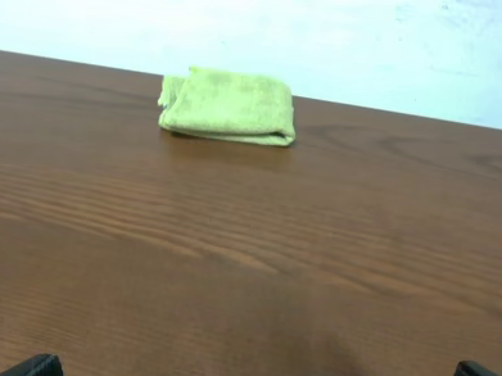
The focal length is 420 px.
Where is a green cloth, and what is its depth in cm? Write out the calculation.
Pixel: (229, 107)
Opposite edges: (160, 97), (291, 114)
Size in the image = √((291 - 160)² + (114 - 97)²) = 132 px
True size ≈ 15.4 cm
Depth = focal length × true size / size in the image = 420 × 15.4 / 132 = 49.0 cm
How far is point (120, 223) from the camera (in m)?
0.357
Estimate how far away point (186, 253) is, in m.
0.336
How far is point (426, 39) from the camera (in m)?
0.543
